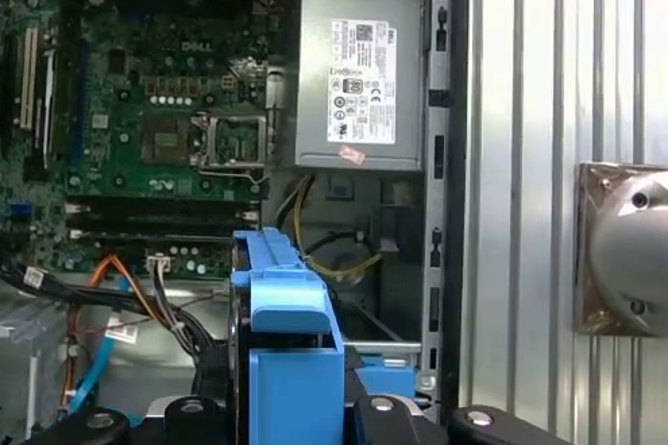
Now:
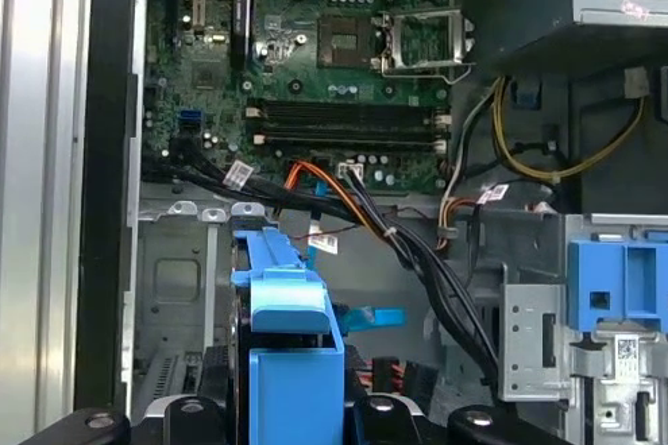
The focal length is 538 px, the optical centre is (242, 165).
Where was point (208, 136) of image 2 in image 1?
[34, 229]
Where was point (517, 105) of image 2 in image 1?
[331, 196]
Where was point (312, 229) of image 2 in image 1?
[111, 322]
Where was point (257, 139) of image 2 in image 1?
[73, 234]
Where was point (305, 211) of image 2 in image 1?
[105, 305]
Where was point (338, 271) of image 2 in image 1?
[155, 350]
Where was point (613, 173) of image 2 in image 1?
[392, 272]
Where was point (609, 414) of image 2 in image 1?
out of view
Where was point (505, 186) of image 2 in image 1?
hidden
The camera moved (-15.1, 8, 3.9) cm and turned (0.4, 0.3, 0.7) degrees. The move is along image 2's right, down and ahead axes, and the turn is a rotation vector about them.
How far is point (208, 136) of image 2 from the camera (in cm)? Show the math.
In image 1: (34, 229)
Lens distortion: small
Without the rotation = (34, 229) rotated by (-0.4, -0.3, -0.7) degrees = (31, 236)
Shift in x = 31 - 208 = -177 px
Pixels from centre = 31 - 242 = -211 px
Depth = (focal length * move right - pixels from centre * move ahead) / shift = (538 * (-15.1) - (-211) * 3.9) / (-177) = (-8123.8 - (-822.9)) / (-177) = -7300.9 / (-177) = 41.2 cm
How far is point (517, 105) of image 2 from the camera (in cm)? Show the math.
In image 1: (331, 196)
Lens distortion: small
Without the rotation = (331, 196) rotated by (-0.4, -0.3, -0.7) degrees = (329, 199)
Shift in x = 329 - 517 = -188 px
Pixels from centre = 329 - 242 = 87 px
Depth = (focal length * move right - pixels from centre * move ahead) / shift = (538 * (-15.1) - 87 * 3.9) / (-188) = (-8123.8 - 339.3) / (-188) = -8463.1 / (-188) = 45.0 cm
